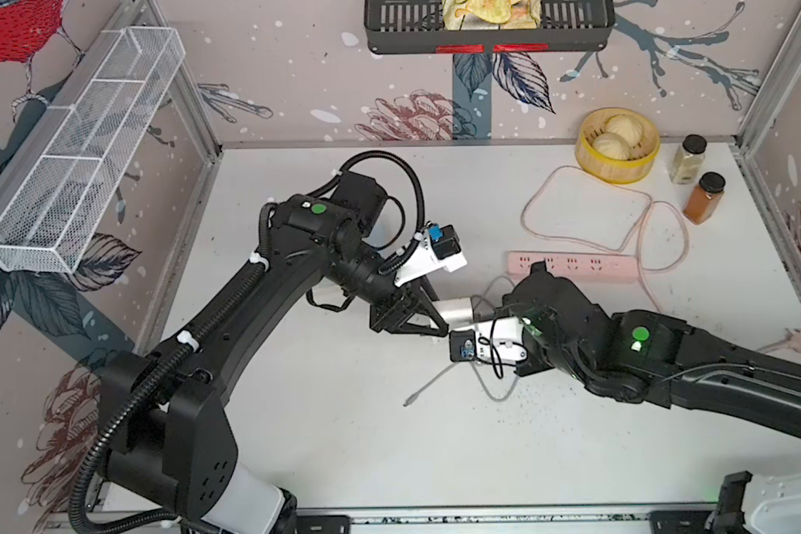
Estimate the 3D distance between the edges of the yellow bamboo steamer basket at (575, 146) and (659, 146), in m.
0.179
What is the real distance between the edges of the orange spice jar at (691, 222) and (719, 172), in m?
0.109
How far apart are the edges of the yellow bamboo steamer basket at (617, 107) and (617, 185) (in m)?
0.180
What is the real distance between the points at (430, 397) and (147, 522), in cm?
47.6
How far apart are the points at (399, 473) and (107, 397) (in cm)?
49.4
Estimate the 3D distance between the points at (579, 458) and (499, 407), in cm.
13.5
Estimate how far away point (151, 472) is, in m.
0.439
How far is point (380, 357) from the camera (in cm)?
92.0
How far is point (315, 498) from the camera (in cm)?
79.7
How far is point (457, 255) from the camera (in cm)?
68.0
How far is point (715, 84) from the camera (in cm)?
120.0
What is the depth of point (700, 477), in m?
0.808
